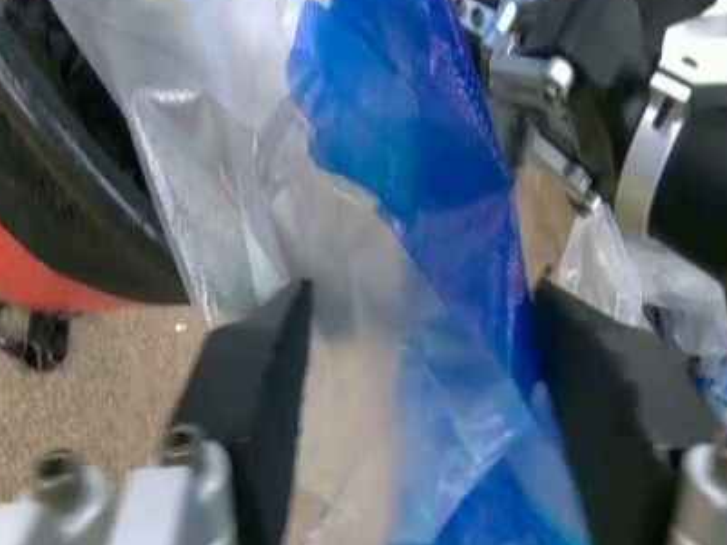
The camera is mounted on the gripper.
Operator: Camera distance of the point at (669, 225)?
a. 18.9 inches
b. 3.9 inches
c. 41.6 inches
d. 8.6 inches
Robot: d
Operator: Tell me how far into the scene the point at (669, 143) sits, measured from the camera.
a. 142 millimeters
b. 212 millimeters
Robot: b
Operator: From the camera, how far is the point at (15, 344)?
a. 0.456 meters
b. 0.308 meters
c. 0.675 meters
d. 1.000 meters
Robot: a
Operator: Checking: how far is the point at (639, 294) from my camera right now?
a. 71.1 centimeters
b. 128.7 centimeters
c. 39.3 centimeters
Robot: a
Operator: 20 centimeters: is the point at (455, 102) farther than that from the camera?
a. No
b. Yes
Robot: a
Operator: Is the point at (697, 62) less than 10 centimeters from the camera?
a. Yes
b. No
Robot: b
